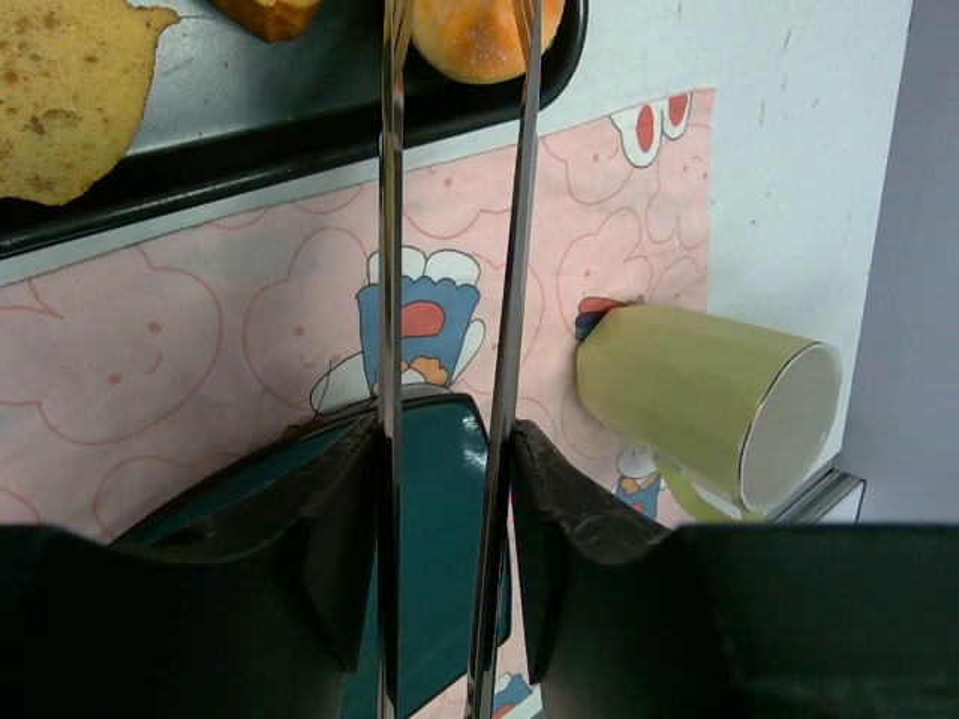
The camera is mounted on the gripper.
(1) If the end effector travels 20 cm straight along where it's pointed, does it stop short of the black tray at (247, 113)? (Y/N)
Solution: N
(2) Measure the sideways offset of the black tray at (247, 113) from the jaws. In cm, please.
Solution: left: 7.0
(3) Would the tool's pointing direction hit within 5 cm of the toast slice at (78, 60)? (Y/N)
Solution: N
(4) In the approach direction, what's the distance between the fingertips and the cup at (730, 400), in cm?
Solution: 6.4
(5) Teleop check — nudging the hand 10 cm forward, would it still be short of the toast slice at (78, 60)? (Y/N)
Solution: N
